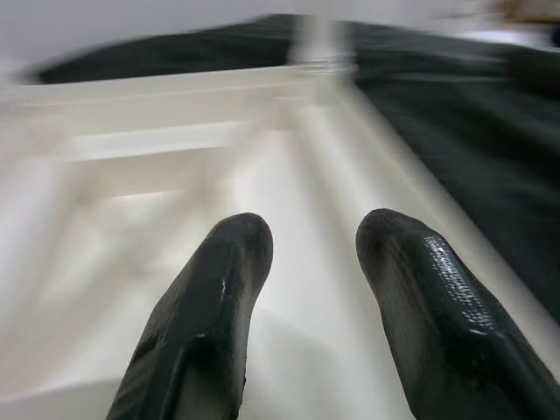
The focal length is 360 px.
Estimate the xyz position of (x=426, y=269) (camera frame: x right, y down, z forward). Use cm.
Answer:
(2.6, 1.1, 6.5)

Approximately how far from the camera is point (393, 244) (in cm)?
7.6

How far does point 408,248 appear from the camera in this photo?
71 mm

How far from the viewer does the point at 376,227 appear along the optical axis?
0.088 meters

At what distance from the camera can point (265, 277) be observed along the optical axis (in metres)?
0.095

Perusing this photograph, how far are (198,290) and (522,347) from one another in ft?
0.178

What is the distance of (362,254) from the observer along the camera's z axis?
98mm

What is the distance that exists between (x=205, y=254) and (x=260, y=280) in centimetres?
2.3

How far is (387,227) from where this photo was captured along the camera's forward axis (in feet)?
0.273

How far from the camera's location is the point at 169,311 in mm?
61

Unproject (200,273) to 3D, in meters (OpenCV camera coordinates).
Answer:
(-0.015, 0.012, 0.066)

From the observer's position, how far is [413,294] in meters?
0.065

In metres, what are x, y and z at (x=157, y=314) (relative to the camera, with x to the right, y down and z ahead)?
(-0.022, 0.019, 0.062)

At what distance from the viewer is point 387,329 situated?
8.1 centimetres
